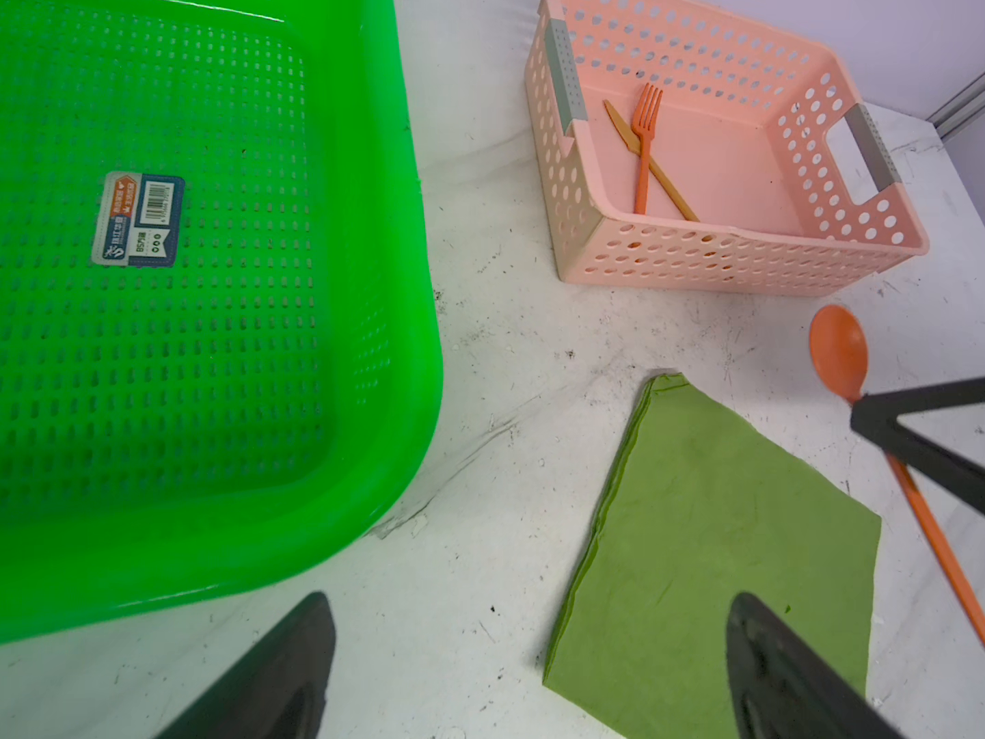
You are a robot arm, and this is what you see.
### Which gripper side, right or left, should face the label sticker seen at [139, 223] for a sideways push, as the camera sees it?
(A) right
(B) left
(B) left

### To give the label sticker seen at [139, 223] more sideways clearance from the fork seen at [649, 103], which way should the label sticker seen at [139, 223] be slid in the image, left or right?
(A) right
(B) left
(B) left

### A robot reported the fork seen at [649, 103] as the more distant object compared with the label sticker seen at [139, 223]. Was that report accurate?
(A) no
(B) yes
(B) yes

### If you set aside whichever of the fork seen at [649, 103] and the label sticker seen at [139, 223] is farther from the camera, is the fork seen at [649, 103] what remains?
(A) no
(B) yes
(A) no

